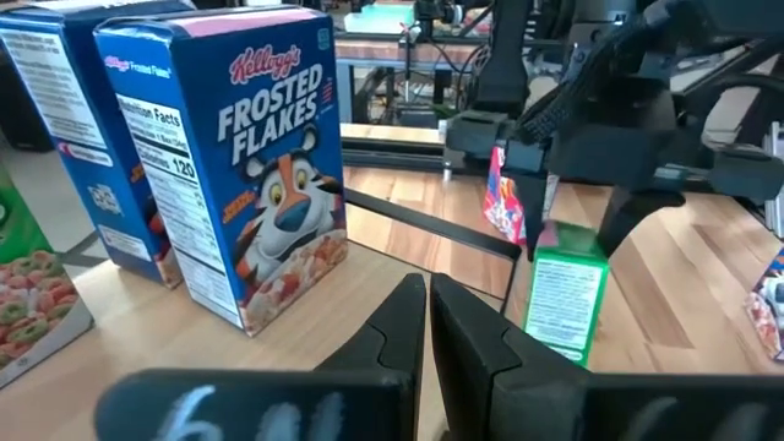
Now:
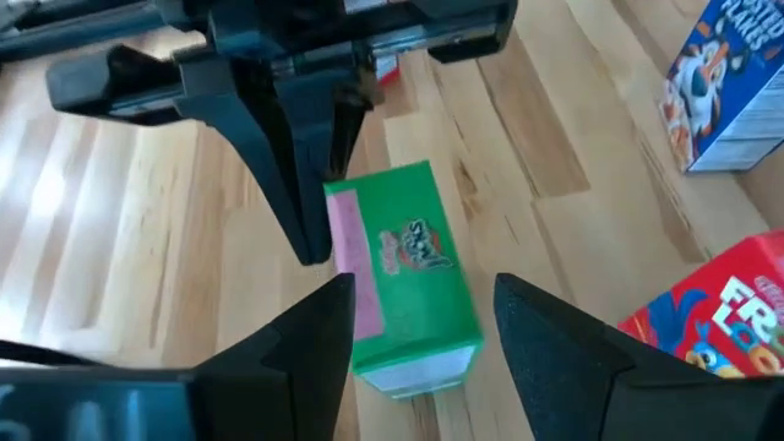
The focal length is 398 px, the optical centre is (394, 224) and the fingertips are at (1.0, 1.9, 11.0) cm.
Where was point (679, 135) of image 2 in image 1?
[767, 330]
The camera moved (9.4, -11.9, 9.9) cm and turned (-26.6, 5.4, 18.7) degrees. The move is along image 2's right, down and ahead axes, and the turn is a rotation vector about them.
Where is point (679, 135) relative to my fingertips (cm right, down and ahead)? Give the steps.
In image 1: (767, 330)
Lens distortion: small
Corrected for the turn = (767, 330) rotated by (26.6, -5.4, -18.7) degrees = (704, 27)
Parallax in y = 27 - 135 = -108 px
Pixels from centre = 27 - 224 = -197 px
Depth = (focal length · move down - pixels from centre · move ahead) / parallax = (398 · (-11.9) - (-197) · 9.9) / (-108) = (-4736.2 - (-1950.3)) / (-108) = -2785.9 / (-108) = 25.8 cm
Right of the camera ≈ 18.7 cm
Down from the camera ≈ -5.8 cm
Offset = (right, down, depth) - fingertips = (18.7, -5.8, 25.8) - (1.0, 1.9, 11.0) = (17.7, -7.7, 14.8) cm
Would closing now pinch that exact spot? no
